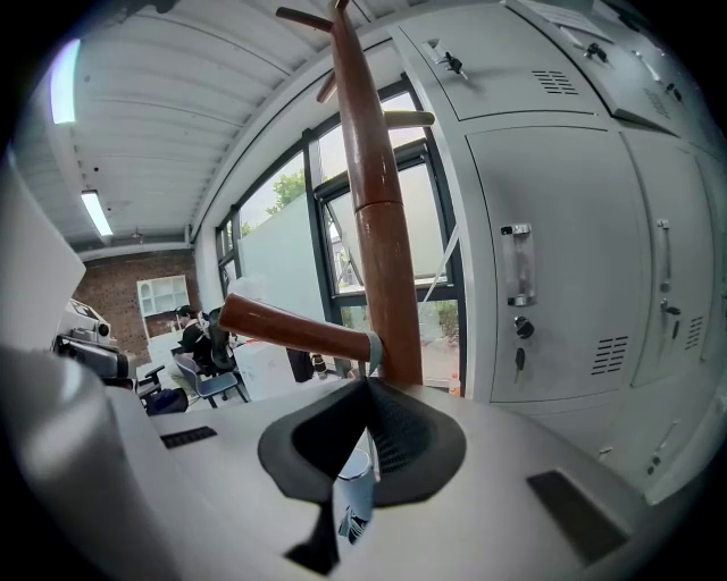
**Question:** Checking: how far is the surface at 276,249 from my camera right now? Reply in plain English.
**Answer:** It's 1682 mm away.

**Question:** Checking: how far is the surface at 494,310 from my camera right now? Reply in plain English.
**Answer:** It's 209 mm away.

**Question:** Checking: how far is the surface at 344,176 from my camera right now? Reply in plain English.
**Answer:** It's 1107 mm away.

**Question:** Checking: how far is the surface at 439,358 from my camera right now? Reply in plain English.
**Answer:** It's 1152 mm away.

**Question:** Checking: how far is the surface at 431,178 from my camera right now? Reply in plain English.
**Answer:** It's 851 mm away.

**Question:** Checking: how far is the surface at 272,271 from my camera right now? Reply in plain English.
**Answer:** It's 1782 mm away.

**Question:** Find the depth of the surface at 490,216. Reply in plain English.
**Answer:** It's roughly 194 mm from the lens.

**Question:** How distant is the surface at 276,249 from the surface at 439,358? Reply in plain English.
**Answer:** approx 1834 mm

